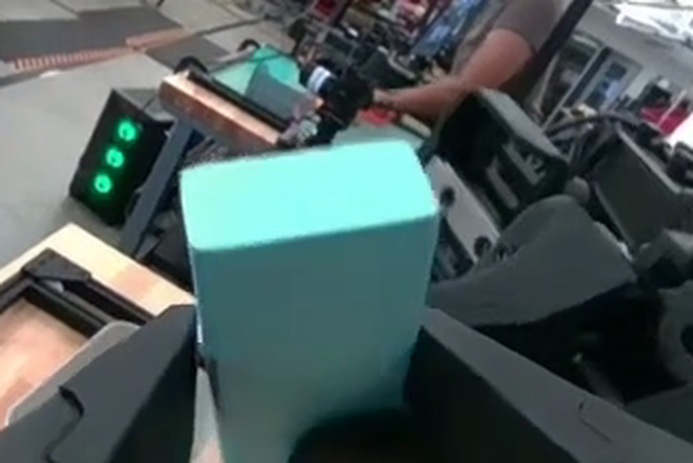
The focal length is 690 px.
Tell me how to nudge the arm so it's aiming right at the teal block. Answer in cm. Tell me briefly. -> 0.3 centimeters to the left and 2.0 centimeters up should do it.
What distance is the teal block from the camera at in cm? Tell me briefly. -> Roughly 8.5 centimeters.
